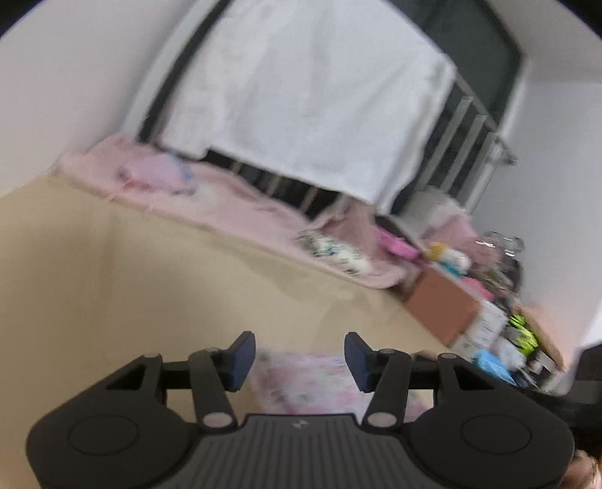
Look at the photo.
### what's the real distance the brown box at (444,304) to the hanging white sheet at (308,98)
64.5 centimeters.

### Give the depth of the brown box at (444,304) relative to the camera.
60.1 centimeters.

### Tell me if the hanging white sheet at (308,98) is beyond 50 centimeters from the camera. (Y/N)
Y.

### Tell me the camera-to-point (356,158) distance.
75.5 centimeters.

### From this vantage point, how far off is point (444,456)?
4.4 centimeters.

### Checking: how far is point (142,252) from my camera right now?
29.1 centimeters.

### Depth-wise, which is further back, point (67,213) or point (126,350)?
Point (67,213).

